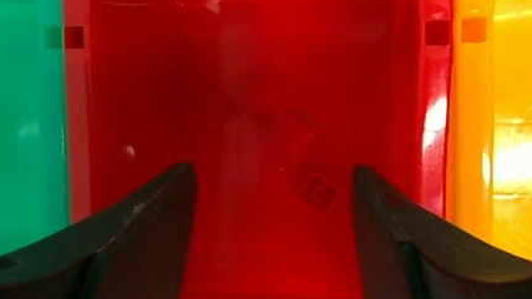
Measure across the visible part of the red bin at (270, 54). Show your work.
True span ≈ 11.5 cm
Edges: (70, 154), (444, 154)
Apparent span = 444 − 70 = 374 px
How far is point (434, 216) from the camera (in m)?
0.10
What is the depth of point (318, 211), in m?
0.22
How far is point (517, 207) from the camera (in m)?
0.21
